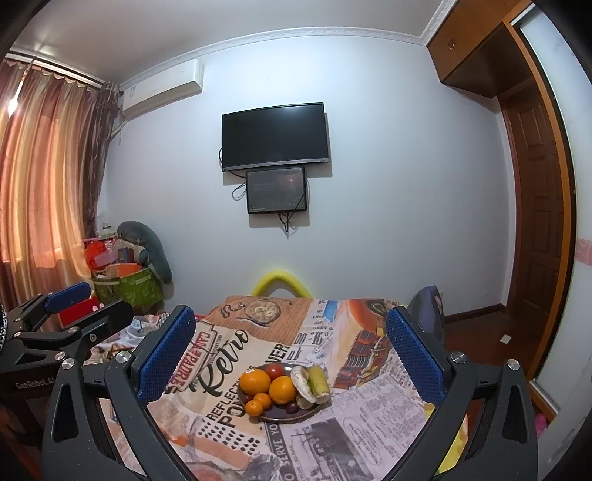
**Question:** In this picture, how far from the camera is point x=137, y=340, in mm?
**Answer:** Around 694 mm.

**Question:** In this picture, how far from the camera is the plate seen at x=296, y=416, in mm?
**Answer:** Around 350 mm.

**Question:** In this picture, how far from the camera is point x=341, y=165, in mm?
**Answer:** Around 1454 mm.

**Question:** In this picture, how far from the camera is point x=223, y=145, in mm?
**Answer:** Around 1442 mm.

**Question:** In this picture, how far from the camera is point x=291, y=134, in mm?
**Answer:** Around 1387 mm.

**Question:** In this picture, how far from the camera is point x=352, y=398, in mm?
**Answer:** Around 395 mm.

